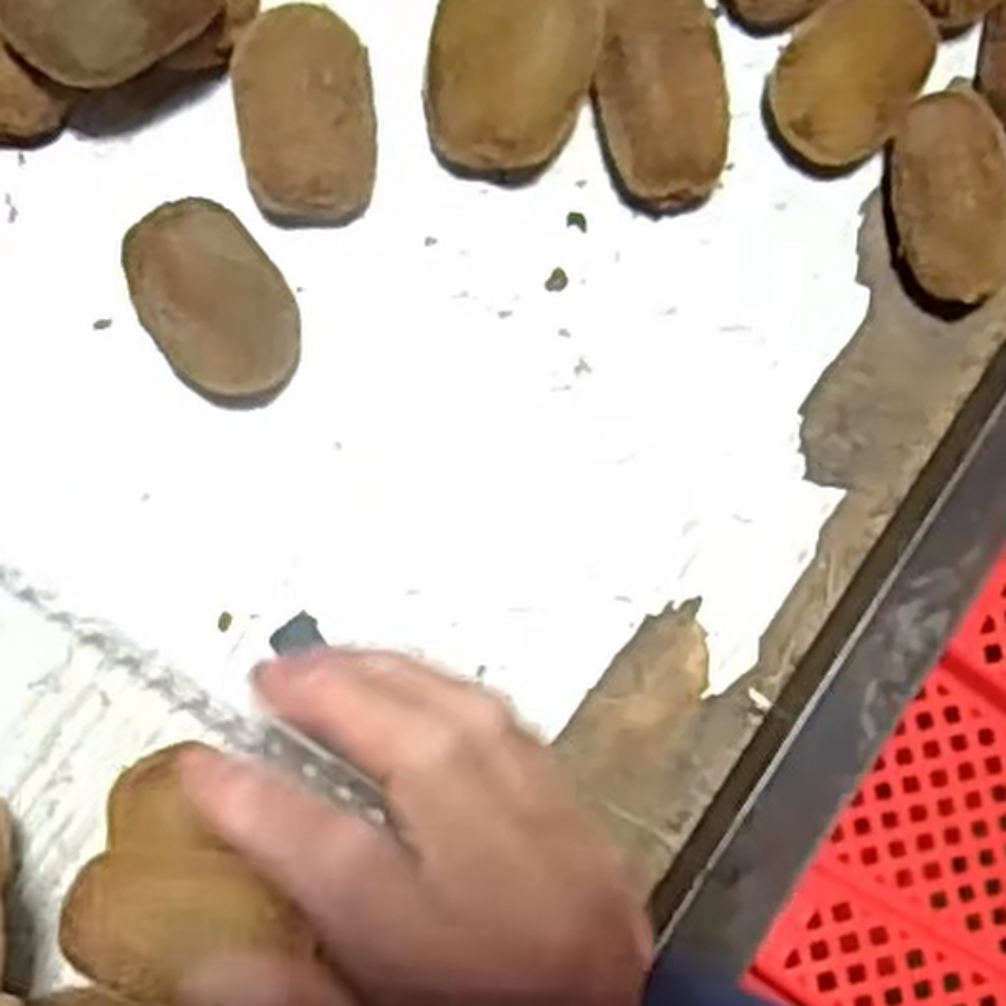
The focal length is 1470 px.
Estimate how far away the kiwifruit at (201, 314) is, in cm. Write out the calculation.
Edges: (150, 212), (278, 395)
Physical size ≈ 6.7 cm
Size in pixels = √((278 - 150)² + (395 - 212)²) = 223 px
Distance = focal length × physical size / size in pixels = 1470 × 6.7 / 223 = 44.2 cm
